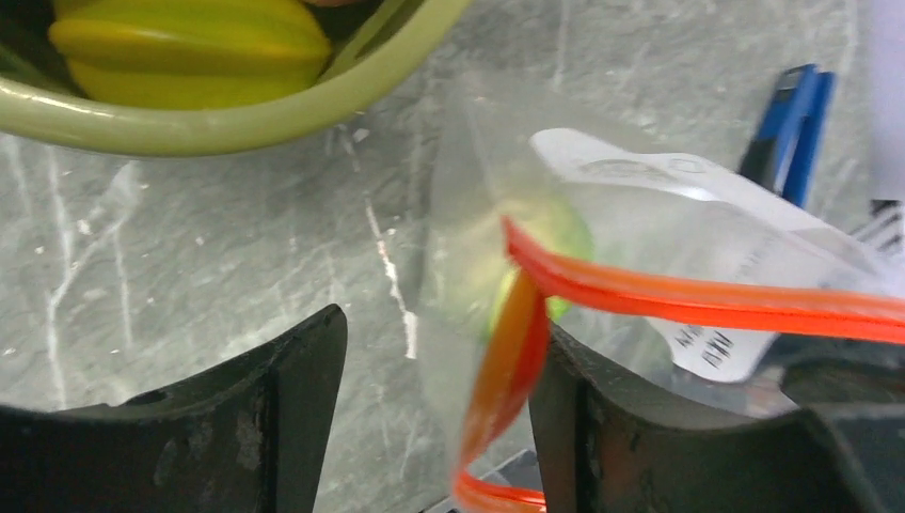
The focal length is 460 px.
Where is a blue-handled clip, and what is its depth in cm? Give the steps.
Location: (780, 155)
Edge pixels: (763, 116), (820, 141)
Size in the image = √((820 − 763)² + (141 − 116)²) = 62 px
Real size ≈ 5.5 cm
Depth = focal length × real size / size in the image = 460 × 5.5 / 62 = 40.8 cm
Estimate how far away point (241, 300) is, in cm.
25.3
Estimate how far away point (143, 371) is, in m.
0.235
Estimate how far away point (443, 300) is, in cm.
31.0
